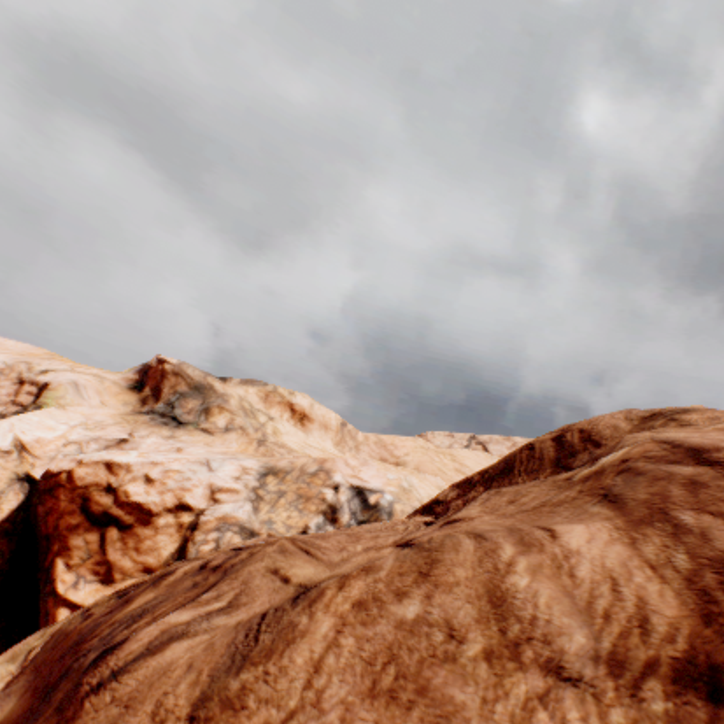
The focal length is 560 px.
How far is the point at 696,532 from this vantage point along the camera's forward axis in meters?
6.01

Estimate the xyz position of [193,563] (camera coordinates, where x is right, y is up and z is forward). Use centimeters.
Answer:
(-314, -380, 1008)

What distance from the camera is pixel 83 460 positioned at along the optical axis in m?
23.9

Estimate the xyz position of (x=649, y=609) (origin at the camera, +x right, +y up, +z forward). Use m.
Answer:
(2.56, -2.22, 4.83)

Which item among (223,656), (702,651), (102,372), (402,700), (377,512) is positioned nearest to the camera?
(402,700)

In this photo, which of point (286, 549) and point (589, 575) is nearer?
point (589, 575)

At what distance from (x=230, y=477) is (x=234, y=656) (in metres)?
21.6

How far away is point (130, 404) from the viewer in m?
37.4

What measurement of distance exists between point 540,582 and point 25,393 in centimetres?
3552

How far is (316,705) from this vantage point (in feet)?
13.8

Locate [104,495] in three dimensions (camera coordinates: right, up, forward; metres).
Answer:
(-10.93, -5.77, 23.17)

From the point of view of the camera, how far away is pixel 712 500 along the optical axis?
650cm

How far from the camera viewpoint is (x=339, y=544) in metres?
9.04

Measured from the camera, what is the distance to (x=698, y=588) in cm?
498

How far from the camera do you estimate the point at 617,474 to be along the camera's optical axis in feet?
26.2

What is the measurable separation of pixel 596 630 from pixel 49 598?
2364 cm

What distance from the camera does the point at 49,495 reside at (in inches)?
917

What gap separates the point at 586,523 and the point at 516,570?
1.90m

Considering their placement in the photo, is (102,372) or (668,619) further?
(102,372)

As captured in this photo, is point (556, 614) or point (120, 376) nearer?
point (556, 614)

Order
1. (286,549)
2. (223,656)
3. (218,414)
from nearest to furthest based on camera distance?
1. (223,656)
2. (286,549)
3. (218,414)

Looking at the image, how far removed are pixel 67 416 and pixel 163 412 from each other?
5.92 metres

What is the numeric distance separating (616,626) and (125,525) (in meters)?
22.6
